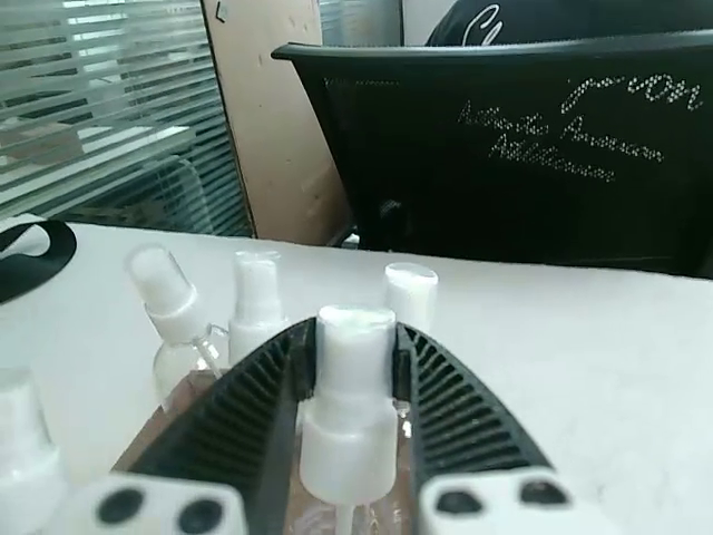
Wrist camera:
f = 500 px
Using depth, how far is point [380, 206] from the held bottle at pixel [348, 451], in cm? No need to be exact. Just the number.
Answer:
53
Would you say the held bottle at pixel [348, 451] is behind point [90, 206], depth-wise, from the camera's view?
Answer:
nope
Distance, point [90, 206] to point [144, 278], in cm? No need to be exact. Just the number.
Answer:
89
